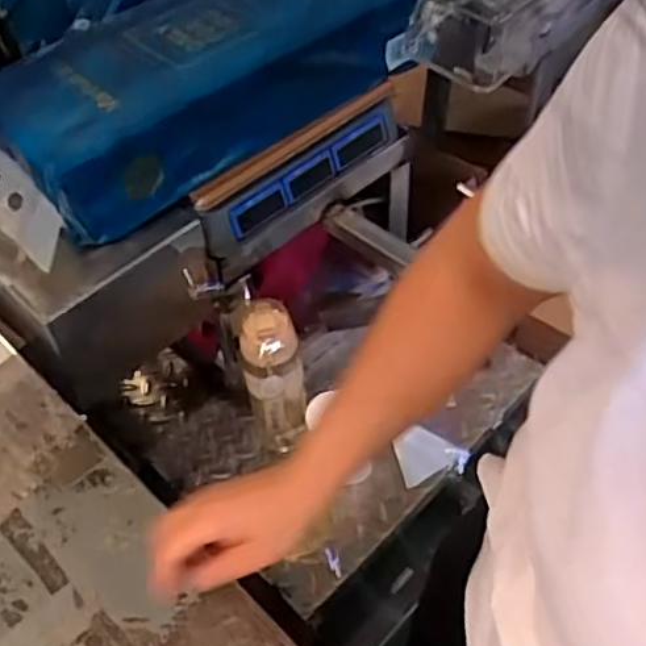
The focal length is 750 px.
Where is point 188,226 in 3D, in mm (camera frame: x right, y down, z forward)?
(-145, -104, 801)

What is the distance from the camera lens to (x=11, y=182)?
0.763 metres

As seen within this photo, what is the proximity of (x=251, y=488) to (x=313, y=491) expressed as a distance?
1.68 inches

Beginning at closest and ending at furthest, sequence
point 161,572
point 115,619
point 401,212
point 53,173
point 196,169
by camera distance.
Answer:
point 161,572 < point 115,619 < point 53,173 < point 196,169 < point 401,212

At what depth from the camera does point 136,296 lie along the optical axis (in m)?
0.789

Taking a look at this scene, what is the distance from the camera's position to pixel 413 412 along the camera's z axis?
51.1cm

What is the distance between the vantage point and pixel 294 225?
90.8cm

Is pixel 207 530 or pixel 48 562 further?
pixel 48 562

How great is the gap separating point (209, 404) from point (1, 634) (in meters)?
0.489

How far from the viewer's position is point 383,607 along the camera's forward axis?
4.065 feet

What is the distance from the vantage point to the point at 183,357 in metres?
1.108

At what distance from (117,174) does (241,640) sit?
43.9cm

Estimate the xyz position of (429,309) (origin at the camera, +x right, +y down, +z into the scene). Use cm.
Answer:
(6.8, -0.9, 48.9)

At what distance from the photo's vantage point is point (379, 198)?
1.462 metres

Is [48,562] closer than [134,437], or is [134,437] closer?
[48,562]

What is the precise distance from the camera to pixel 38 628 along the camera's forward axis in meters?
0.594

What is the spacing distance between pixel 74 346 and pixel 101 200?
151 millimetres

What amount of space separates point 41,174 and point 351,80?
1.287 ft

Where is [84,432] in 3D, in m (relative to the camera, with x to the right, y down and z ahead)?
(-0.226, 0.103, 0.705)

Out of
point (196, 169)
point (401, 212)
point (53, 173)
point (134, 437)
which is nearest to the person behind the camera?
point (53, 173)

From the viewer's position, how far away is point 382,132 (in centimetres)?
96.4

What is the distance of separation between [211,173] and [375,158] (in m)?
0.250

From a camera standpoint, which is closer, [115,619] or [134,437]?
[115,619]
